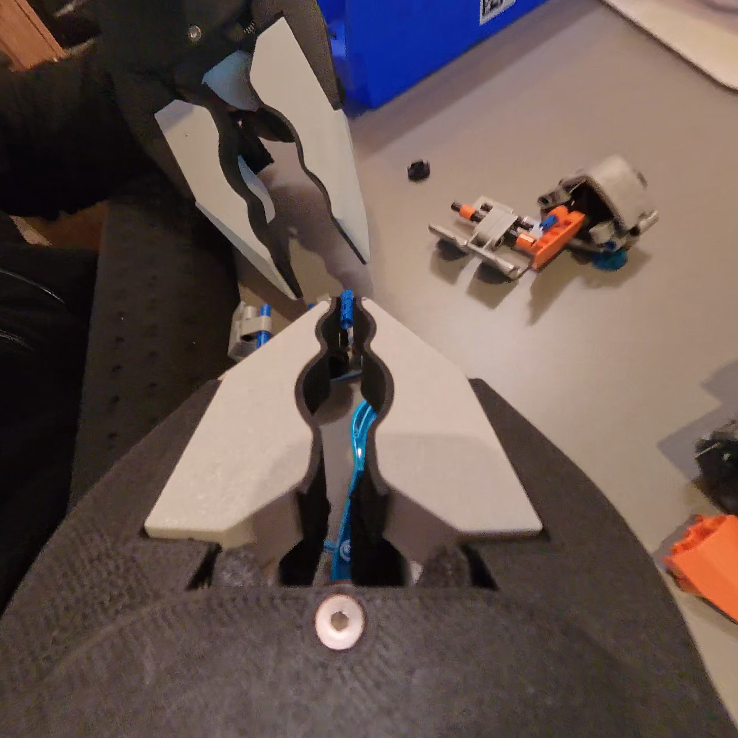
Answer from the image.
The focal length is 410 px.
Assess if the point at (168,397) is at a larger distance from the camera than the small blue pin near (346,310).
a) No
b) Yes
b)
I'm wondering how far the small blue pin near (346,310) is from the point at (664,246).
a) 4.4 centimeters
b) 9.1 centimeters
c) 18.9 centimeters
c)
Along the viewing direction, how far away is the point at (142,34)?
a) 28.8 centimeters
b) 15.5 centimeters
b)
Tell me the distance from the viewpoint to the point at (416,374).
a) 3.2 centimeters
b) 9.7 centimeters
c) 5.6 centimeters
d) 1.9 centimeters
b)
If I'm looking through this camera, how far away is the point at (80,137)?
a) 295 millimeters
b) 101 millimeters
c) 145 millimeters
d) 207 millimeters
a)
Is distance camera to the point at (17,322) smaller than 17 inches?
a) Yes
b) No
a)
